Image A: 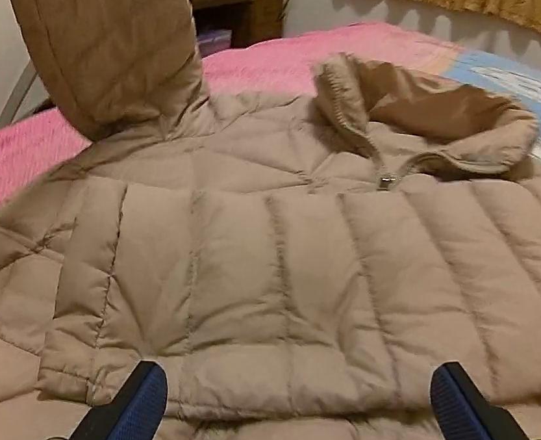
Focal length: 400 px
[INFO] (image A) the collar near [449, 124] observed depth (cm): 37.3
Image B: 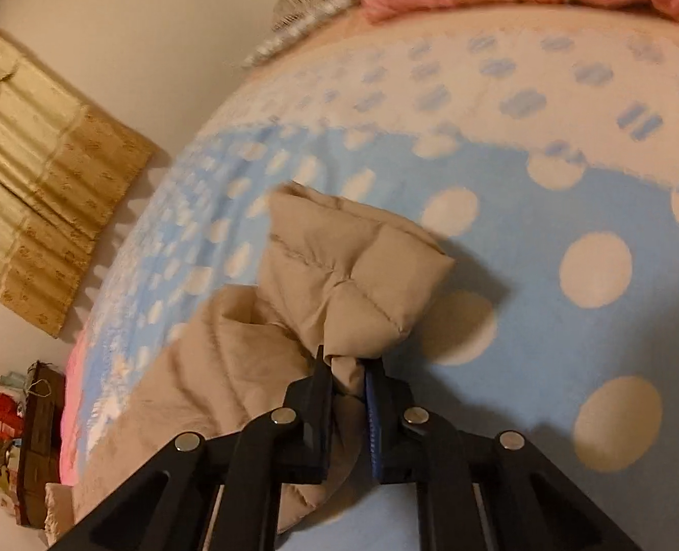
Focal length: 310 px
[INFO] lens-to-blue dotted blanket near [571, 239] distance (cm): 9.6
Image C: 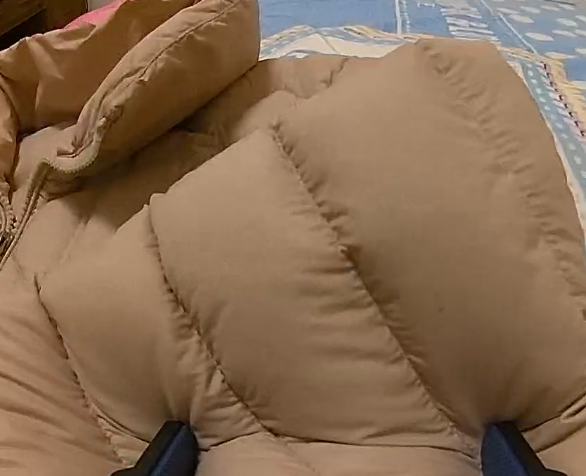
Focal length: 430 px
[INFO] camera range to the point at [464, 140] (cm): 9.5
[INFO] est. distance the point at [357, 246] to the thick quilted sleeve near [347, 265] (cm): 0.5
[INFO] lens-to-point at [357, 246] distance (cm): 9.4
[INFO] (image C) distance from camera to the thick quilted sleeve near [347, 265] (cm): 9.5
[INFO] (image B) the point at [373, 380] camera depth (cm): 9.7
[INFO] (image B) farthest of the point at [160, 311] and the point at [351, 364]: point at [160, 311]
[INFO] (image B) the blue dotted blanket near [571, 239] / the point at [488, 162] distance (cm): 6.3
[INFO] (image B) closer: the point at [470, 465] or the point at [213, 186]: point at [470, 465]
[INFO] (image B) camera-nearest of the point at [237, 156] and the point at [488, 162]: point at [488, 162]
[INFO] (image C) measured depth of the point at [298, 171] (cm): 10.4
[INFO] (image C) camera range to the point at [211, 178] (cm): 11.1
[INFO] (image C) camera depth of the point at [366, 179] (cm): 9.6
